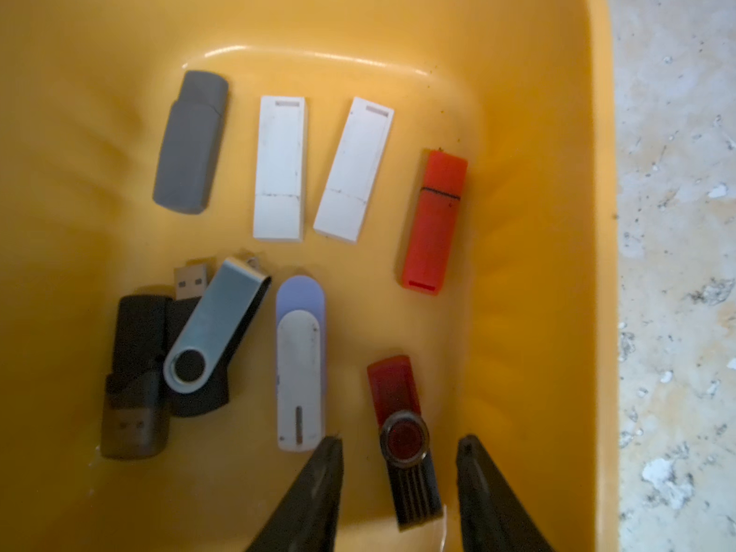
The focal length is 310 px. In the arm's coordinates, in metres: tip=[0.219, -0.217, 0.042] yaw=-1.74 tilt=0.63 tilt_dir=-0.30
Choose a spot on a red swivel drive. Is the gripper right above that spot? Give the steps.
Red swivel drive: at (445, 169)
Where the gripper would land: (401, 429)
Offset right in the image ≈ 0.019 m
Offset up in the image ≈ 0.097 m
Image right, in the arm's axes = (cos(yaw), sin(yaw)) = (cos(-1.74), sin(-1.74)) = (-0.168, -0.986)
Image up, in the arm's axes = (-sin(yaw), cos(yaw)) = (0.986, -0.168)
Move = offset right × image right + offset up × image up = 0.019 × (-0.168, -0.986) + 0.097 × (0.986, -0.168) = (0.092, -0.035) m
New position = tip + move = (0.219, -0.217) + (0.092, -0.035) = (0.311, -0.252) m
Distance to move = √(0.092² + (-0.035)²) = 0.098 m
Lined up (within 0.02 m)? 0.098 ≥ 0.02, so no
